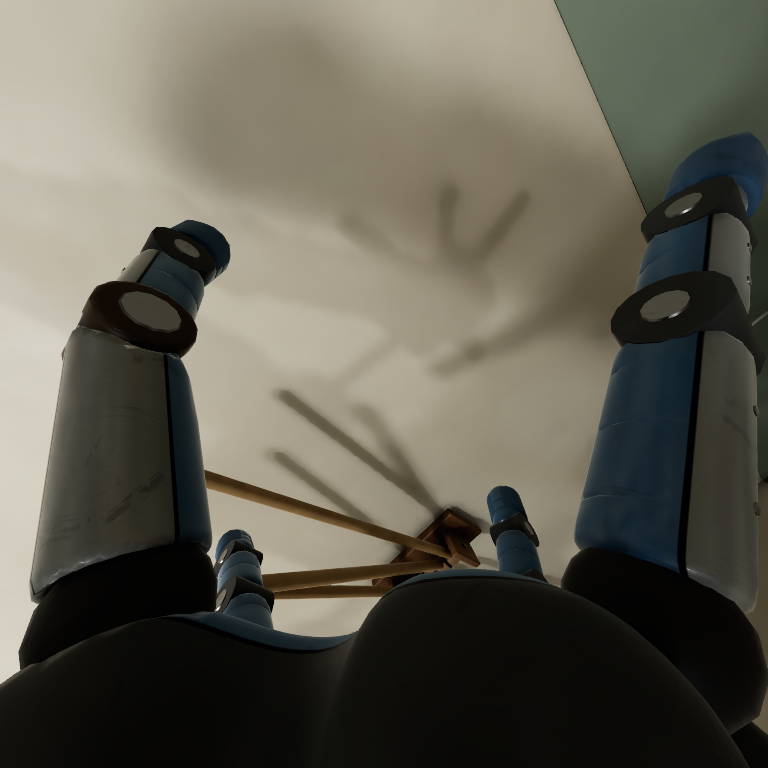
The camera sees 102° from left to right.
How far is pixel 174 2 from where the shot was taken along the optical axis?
249 mm

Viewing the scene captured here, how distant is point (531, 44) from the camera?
313mm

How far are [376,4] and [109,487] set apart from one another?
0.423 m

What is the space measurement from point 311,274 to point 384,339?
0.120 metres

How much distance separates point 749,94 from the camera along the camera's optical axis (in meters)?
0.383

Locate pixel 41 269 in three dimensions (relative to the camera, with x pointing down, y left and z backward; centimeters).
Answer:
(-11.1, 33.2, -29.9)

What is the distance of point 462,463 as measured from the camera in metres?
0.538

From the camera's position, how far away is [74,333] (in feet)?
0.218

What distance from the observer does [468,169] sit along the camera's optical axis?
34.8cm

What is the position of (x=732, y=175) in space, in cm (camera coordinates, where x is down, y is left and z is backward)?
(-5.6, -9.4, -8.3)

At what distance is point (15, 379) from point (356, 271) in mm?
388

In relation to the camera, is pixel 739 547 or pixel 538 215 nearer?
pixel 739 547

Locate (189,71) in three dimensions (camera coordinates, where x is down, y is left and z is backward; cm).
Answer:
(-27.0, 16.8, -26.6)

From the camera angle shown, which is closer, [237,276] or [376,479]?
[237,276]

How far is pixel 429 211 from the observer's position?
35.7cm

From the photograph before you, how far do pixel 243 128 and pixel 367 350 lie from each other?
0.835 ft

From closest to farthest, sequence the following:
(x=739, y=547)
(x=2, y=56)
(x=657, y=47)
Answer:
(x=739, y=547), (x=2, y=56), (x=657, y=47)

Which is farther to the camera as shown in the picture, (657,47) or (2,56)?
(657,47)

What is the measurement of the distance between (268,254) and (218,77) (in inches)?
5.73

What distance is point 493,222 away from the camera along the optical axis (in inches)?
14.90

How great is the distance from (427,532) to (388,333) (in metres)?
0.389

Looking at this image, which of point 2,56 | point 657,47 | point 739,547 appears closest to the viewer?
point 739,547

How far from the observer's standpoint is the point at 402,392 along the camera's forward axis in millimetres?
450
